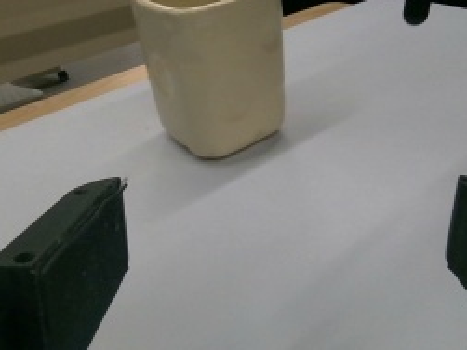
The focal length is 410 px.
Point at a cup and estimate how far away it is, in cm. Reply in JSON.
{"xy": [209, 15], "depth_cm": 23.0}
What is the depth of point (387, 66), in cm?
40.0
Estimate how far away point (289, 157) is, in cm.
29.0
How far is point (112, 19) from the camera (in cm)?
138.9
